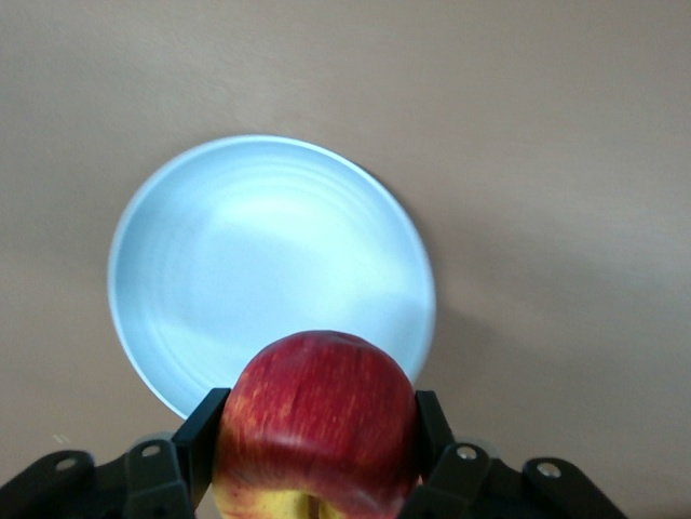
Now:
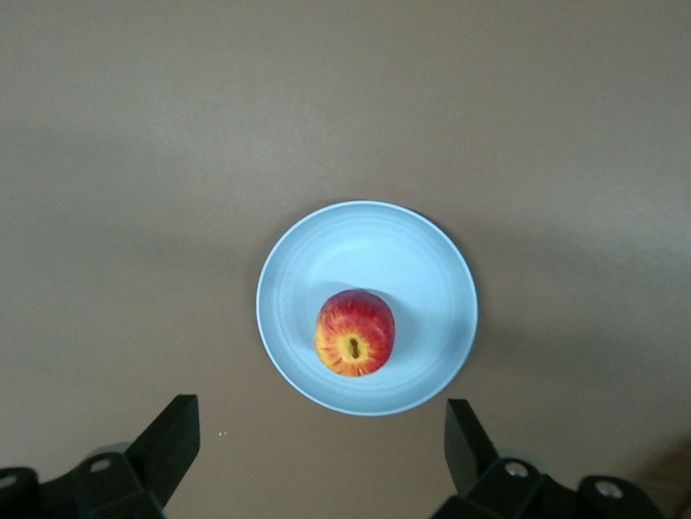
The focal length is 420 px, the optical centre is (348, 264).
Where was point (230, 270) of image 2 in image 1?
[86, 216]
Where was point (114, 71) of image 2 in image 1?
out of view
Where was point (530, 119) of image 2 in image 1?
[552, 58]
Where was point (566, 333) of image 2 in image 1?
[541, 367]
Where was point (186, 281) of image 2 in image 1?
[18, 222]
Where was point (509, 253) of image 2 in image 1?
[486, 250]
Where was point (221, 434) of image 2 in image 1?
[60, 439]
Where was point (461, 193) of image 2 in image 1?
[435, 152]
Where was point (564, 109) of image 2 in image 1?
[602, 51]
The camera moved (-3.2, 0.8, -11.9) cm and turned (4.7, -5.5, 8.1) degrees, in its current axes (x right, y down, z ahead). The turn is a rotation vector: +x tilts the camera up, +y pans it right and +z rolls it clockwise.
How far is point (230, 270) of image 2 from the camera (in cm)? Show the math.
Match in image 1: (86, 216)
Lens distortion: small
Without the rotation = (86, 216) rotated by (-4.7, 5.5, -8.1) degrees = (138, 285)
Shift in x = 138 - 230 = -92 px
Pixels from centre = 138 - 348 = -210 px
Depth = (focal length * move right - pixels from centre * move ahead) / shift = (420 * (-3.2) - (-210) * (-11.9)) / (-92) = (-1344 - 2499) / (-92) = -3843 / (-92) = 41.8 cm
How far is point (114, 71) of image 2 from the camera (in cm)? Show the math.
Match in image 1: out of view, so can't triangulate
Estimated depth: about 39.5 cm
